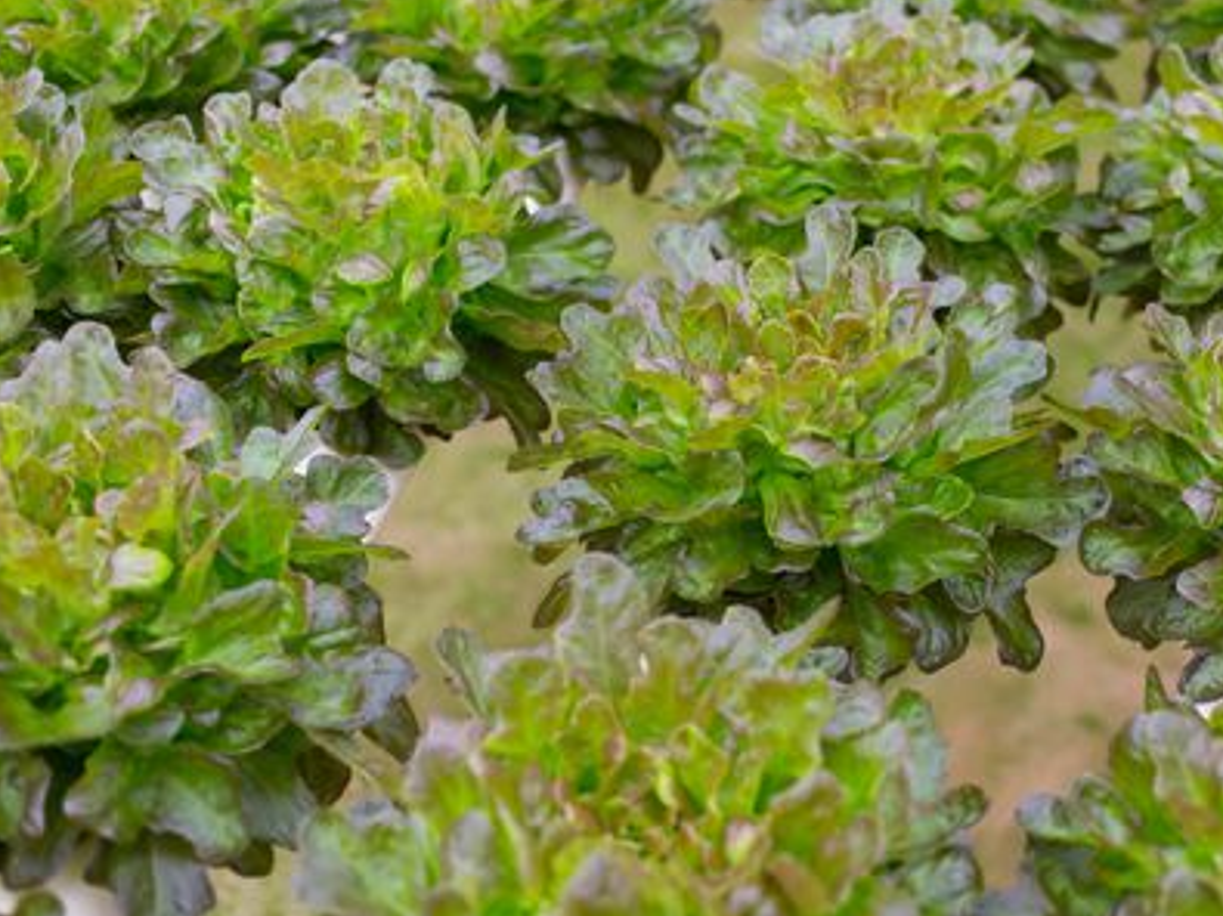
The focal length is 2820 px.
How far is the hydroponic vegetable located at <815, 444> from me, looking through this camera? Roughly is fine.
1.2 m
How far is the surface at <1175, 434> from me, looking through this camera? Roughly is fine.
1.3 m
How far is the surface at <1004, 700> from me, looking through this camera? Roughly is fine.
1.5 m
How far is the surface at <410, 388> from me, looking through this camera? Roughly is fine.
1.3 m
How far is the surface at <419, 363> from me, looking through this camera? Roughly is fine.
1.3 m
